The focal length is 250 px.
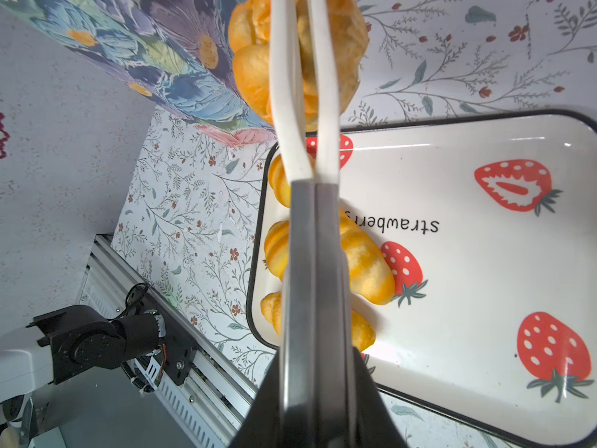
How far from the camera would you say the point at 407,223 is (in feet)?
0.876

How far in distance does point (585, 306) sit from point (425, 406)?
15.4 centimetres

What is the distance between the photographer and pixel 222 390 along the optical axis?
1.253 feet

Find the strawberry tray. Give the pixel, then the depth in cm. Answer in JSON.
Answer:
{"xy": [466, 271], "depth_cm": 23.2}

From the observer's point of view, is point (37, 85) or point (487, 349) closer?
point (487, 349)

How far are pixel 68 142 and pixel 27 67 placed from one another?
0.124m

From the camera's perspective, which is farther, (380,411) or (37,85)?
(37,85)

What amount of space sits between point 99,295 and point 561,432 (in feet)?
2.486

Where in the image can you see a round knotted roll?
[250, 65]

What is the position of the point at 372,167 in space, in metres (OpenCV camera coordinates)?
(0.090, -0.064, 0.293)

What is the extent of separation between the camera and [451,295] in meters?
0.238

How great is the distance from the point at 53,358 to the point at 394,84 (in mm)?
513

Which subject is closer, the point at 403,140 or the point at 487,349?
the point at 487,349

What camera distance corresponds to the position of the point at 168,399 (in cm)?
43.9

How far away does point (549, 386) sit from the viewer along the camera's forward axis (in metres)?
0.193

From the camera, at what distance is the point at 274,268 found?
0.983 ft

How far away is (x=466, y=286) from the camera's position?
0.232 metres

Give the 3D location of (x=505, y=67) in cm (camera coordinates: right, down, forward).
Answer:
(21.1, -15.0, 23.4)

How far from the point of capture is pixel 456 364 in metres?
0.230
